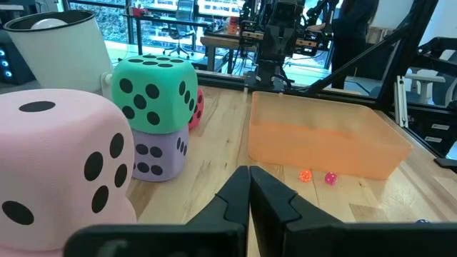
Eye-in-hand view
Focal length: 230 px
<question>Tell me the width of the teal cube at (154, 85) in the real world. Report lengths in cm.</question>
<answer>About 10.1 cm.</answer>
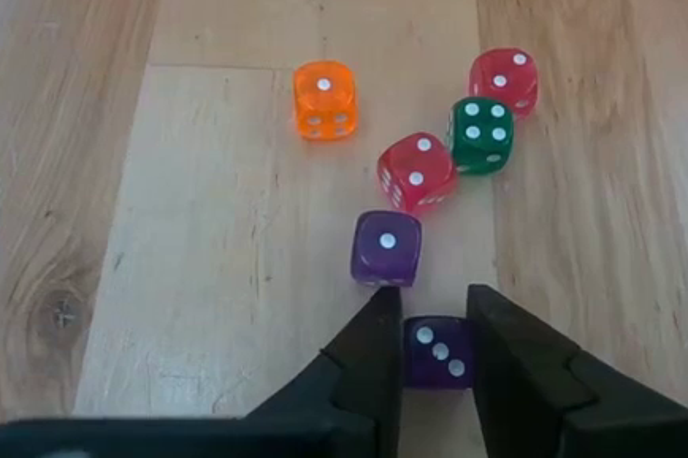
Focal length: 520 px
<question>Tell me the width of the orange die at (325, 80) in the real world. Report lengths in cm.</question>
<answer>About 1.3 cm.</answer>
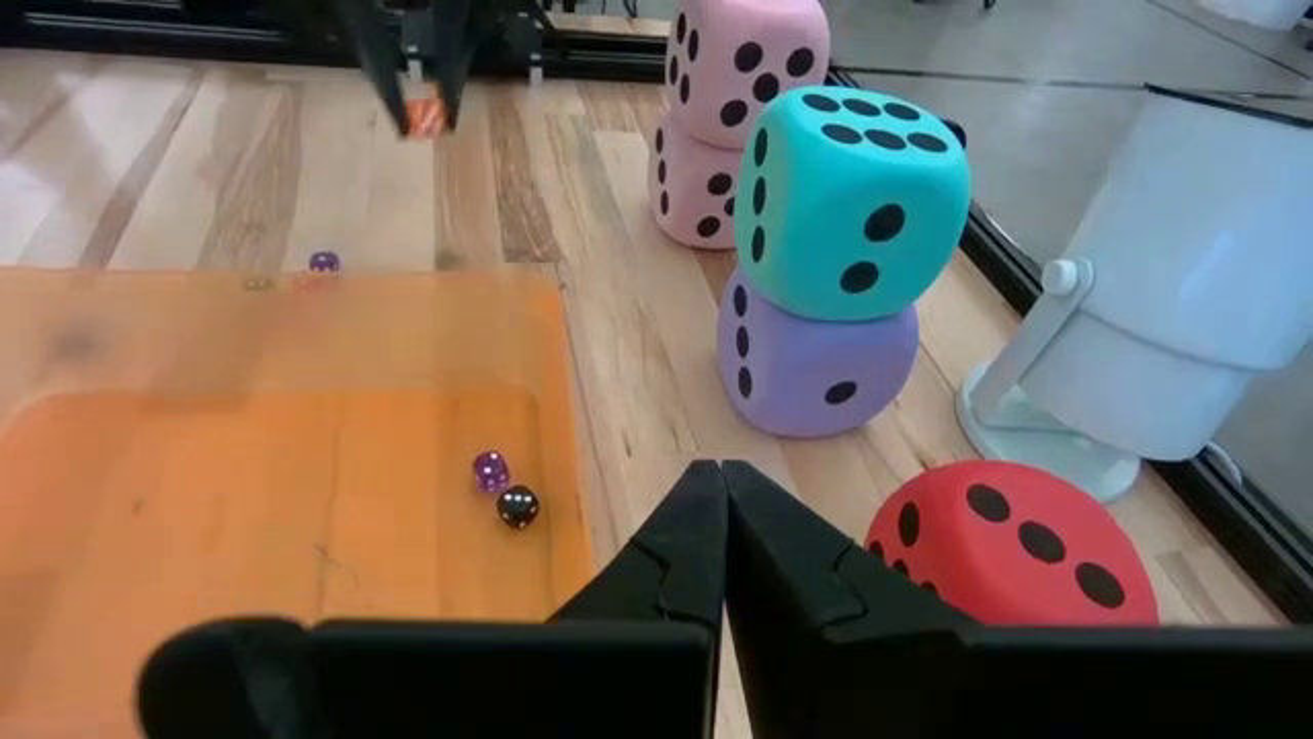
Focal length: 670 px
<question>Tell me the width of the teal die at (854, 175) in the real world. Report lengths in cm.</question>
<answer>About 9.9 cm.</answer>
